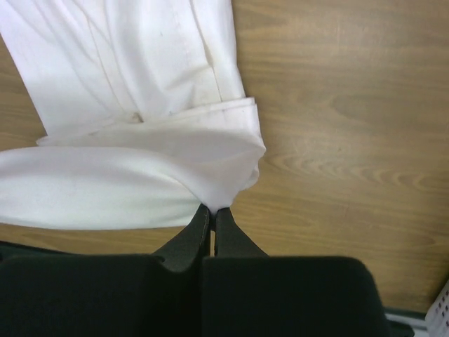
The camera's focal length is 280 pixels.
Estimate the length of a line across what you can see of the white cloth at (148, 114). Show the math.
Physical size: about 24.3 cm
Edge pixels: (39, 114), (257, 114)
Size in the image = 257 - 39 = 218 px
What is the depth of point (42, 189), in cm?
16.1
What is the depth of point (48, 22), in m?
0.27
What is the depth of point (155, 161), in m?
0.15
